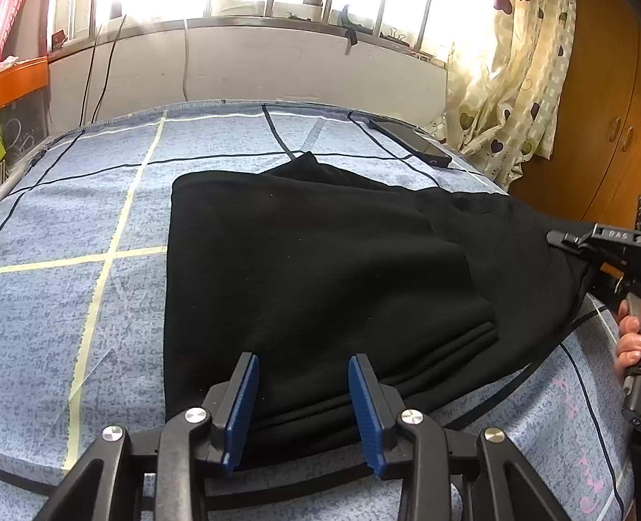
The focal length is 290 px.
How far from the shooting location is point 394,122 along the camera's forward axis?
1.695 feet

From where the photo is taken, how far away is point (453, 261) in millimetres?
180

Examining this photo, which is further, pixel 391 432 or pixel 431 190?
pixel 431 190

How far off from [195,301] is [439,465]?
125mm

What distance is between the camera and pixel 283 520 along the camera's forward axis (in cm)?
7.5

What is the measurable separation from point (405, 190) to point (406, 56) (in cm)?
63.1

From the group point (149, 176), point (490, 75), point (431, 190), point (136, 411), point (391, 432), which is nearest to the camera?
point (391, 432)

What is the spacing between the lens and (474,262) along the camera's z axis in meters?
0.202

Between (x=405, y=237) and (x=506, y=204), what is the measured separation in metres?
0.203

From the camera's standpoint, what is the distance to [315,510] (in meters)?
0.080

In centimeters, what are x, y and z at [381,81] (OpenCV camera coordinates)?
(17.0, -48.8, 65.7)

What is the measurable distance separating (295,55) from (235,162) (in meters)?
0.475

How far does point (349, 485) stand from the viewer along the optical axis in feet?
0.298

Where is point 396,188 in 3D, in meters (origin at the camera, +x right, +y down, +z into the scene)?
(0.075, -0.071, 0.269)

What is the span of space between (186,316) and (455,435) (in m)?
0.124

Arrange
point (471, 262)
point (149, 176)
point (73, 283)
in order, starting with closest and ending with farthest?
point (73, 283)
point (471, 262)
point (149, 176)

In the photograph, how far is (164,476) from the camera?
4.5 cm

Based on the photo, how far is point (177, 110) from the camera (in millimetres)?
378

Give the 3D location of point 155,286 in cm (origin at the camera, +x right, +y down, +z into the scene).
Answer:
(-9.6, 1.3, 14.7)

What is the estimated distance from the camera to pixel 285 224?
18.3 centimetres

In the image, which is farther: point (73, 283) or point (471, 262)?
point (471, 262)

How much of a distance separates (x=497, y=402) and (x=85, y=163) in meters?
0.465

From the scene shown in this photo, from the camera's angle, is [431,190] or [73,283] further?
[431,190]
